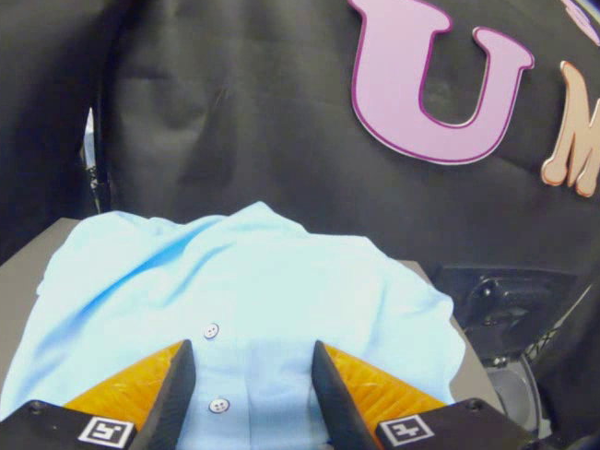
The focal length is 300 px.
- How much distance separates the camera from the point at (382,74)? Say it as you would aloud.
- three hundred seventy-one millimetres
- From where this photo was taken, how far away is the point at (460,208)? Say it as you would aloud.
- four hundred eighty-eight millimetres
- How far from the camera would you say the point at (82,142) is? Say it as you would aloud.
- three hundred four millimetres
